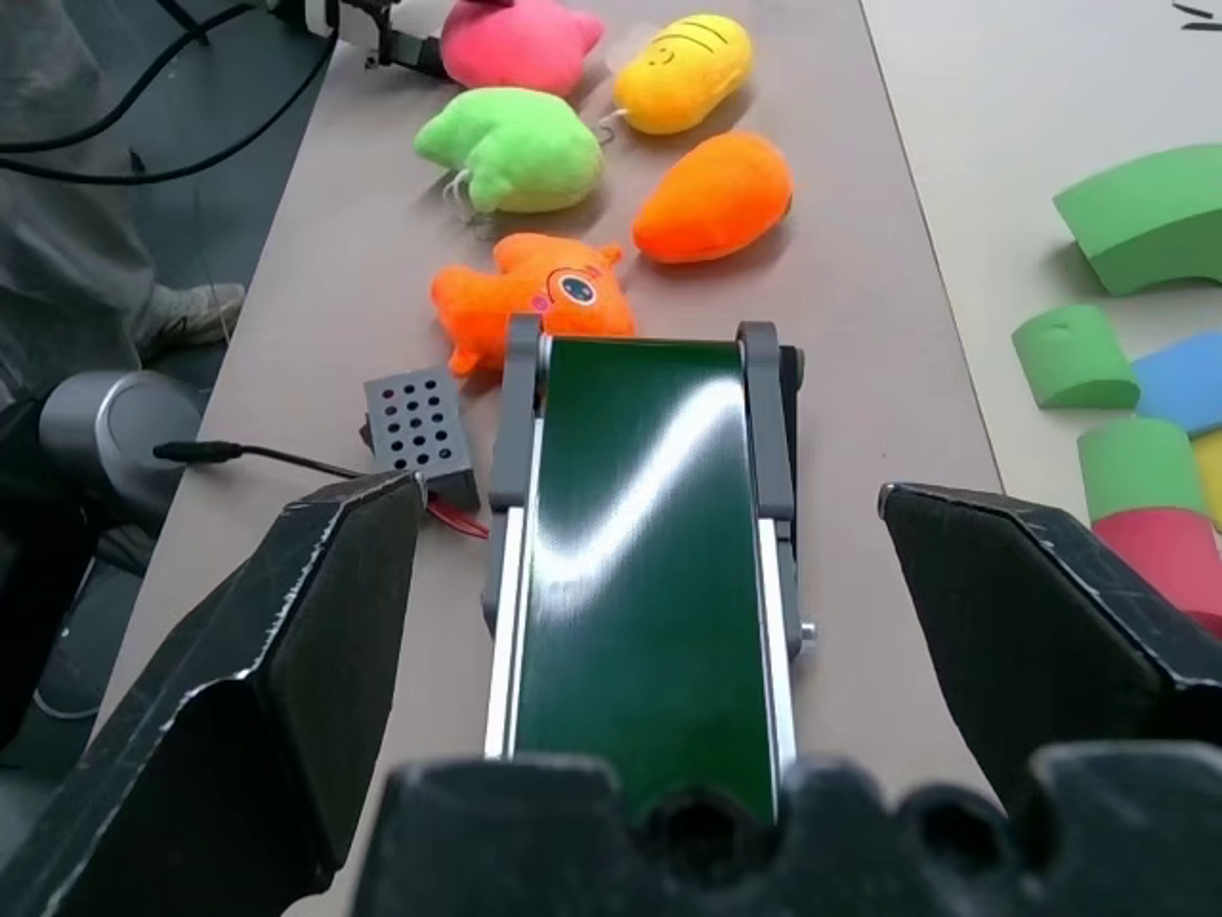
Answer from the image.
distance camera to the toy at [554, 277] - 35 cm.
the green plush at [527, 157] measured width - 9 cm.
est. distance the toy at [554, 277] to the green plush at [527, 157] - 9 cm.
